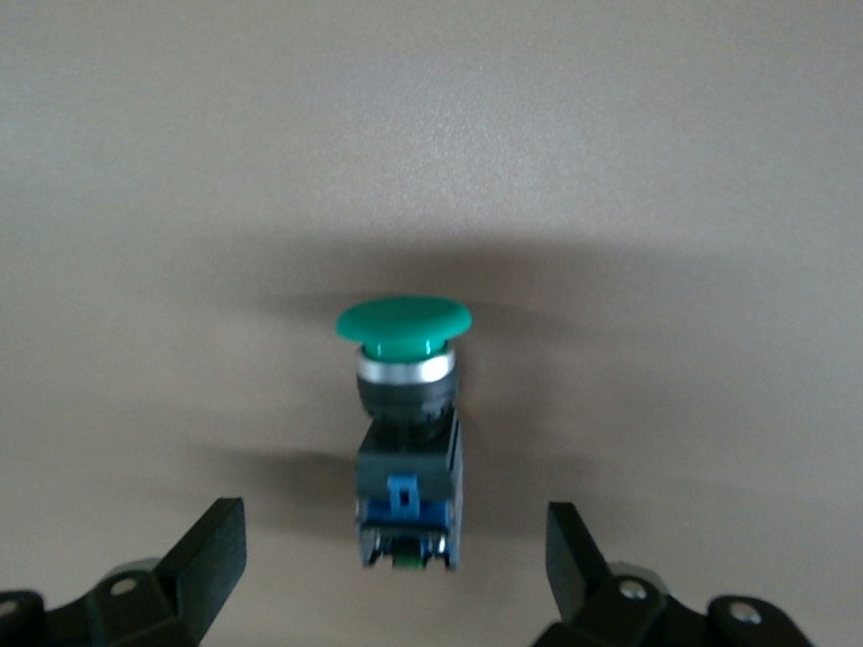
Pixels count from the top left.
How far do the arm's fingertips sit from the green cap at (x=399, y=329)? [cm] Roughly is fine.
Something like 6 cm.
